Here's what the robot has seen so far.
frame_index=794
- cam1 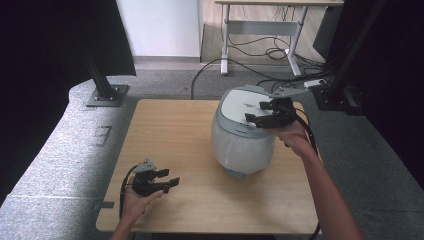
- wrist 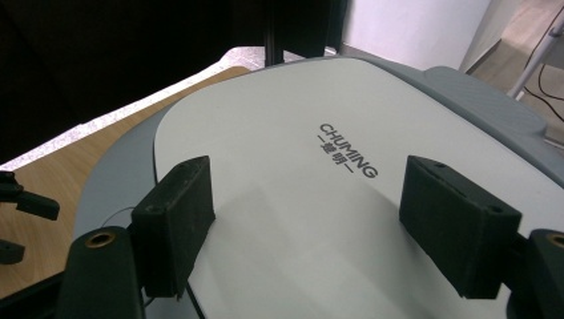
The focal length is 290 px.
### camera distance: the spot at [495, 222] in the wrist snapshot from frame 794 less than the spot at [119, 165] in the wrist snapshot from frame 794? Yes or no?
yes

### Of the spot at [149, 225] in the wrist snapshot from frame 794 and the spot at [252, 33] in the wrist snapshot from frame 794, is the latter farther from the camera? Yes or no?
yes

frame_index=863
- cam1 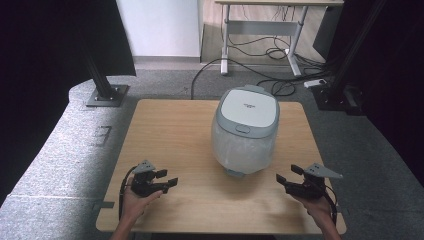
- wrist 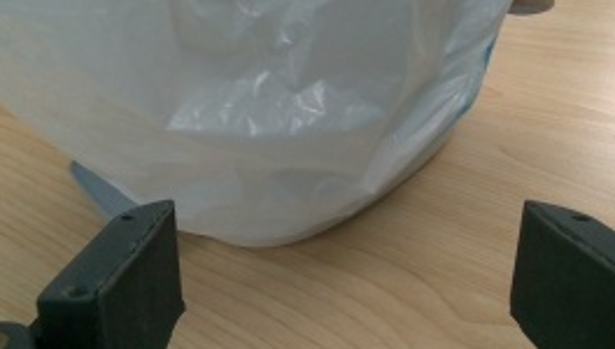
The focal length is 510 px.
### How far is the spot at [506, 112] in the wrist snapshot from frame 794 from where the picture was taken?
148 millimetres

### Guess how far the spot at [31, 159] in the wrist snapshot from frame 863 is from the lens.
311 millimetres

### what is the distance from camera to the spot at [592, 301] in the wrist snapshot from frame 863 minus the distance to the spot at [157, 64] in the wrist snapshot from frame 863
-61 millimetres

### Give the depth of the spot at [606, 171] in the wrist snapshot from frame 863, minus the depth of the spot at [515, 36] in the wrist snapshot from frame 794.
-1795 millimetres

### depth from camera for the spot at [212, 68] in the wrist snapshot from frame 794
1587 millimetres

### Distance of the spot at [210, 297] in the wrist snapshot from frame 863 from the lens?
219 millimetres

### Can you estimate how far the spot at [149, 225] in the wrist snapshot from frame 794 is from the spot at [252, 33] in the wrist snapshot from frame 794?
1661 millimetres

